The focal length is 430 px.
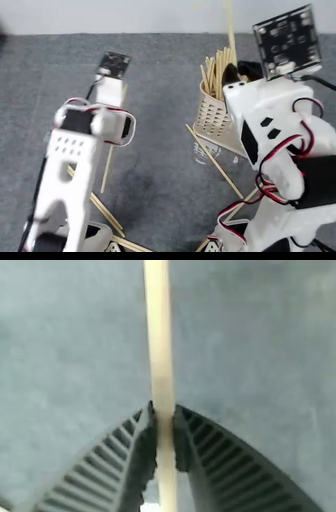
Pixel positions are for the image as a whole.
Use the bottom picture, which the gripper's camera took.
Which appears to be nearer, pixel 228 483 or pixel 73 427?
pixel 228 483

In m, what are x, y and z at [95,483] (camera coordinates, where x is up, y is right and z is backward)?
(-0.021, -0.016, -0.097)

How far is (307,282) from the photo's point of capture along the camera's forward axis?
0.787ft

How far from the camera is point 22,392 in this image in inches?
10.13

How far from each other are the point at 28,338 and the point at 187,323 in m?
0.094

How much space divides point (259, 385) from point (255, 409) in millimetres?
14

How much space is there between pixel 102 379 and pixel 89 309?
0.135 ft

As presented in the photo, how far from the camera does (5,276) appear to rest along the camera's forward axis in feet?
0.827

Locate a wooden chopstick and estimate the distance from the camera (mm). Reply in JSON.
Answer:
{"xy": [155, 289], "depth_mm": 116}

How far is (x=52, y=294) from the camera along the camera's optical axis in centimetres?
25.1

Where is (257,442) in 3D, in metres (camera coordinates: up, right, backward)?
(-0.033, 0.052, -0.249)

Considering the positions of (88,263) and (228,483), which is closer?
(228,483)

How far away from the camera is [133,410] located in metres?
0.253

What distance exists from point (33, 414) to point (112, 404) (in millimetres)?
46

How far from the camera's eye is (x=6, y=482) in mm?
261

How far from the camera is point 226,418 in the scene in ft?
0.819

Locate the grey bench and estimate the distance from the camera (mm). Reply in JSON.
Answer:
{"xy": [13, 357], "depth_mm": 256}

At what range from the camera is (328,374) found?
0.244m
